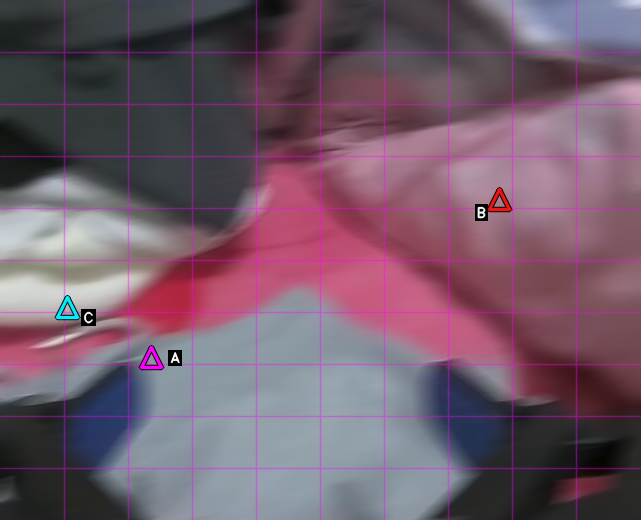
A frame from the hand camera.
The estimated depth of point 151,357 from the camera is 31 centimetres.
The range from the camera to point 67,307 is 32 centimetres.
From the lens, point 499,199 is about 31 centimetres away.
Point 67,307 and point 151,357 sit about 6 centimetres from each other.
